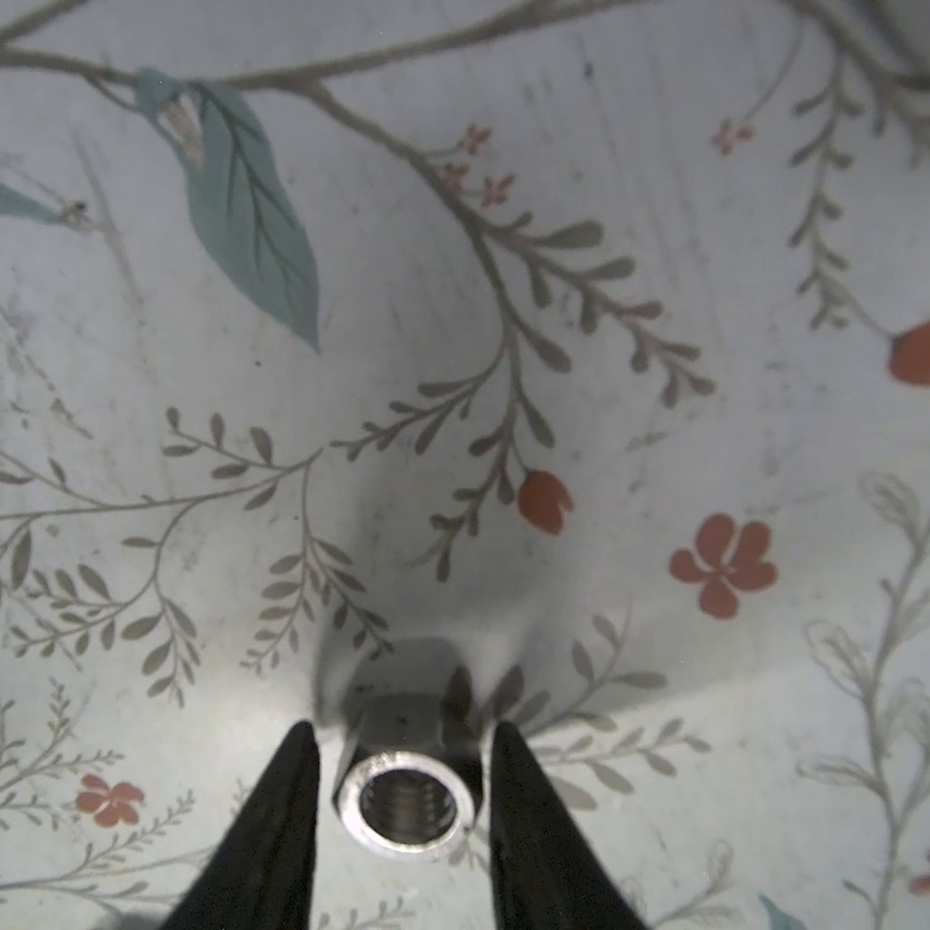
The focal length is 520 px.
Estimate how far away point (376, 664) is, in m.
0.095
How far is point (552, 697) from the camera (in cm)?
9.5
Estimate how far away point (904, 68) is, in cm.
6.4
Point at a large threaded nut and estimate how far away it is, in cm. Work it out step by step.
Pixel: (408, 796)
Edges: (343, 760), (482, 794)
Size in the image = sqrt((482 - 343)^2 + (794 - 760)^2) = 143 px
True size ≈ 2.4 cm
Distance = focal length * true size / size in the image = 520 * 2.4 / 143 = 8.7 cm
